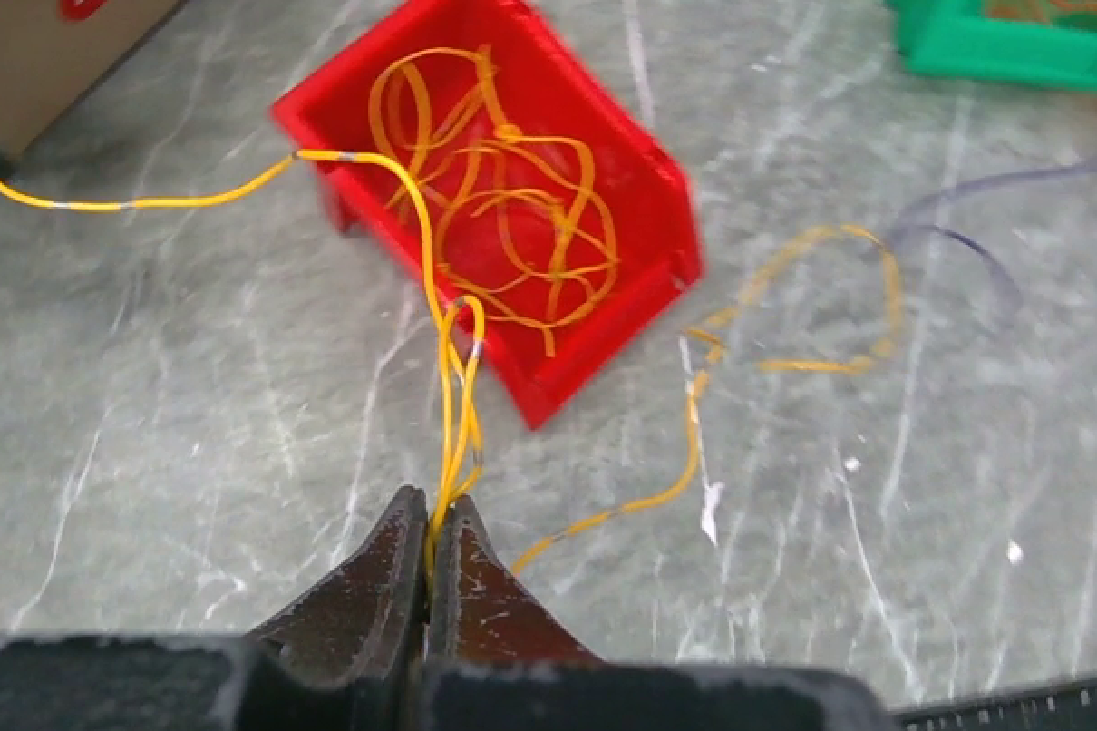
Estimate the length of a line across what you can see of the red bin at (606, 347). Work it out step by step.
True size ≈ 18.3 cm
Edge pixels: (378, 23), (636, 334)
Size in pixels = sqrt((636 - 378)^2 + (334 - 23)^2) = 404 px
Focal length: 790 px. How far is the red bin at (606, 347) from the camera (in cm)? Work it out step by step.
Distance from the camera = focal length * true size / size in pixels = 790 * 18.3 / 404 = 35.8 cm
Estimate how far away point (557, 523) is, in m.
0.405
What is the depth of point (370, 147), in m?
0.376
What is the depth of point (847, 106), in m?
0.441
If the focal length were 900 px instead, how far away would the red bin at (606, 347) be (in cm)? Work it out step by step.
Distance from the camera = focal length * true size / size in pixels = 900 * 18.3 / 404 = 40.8 cm
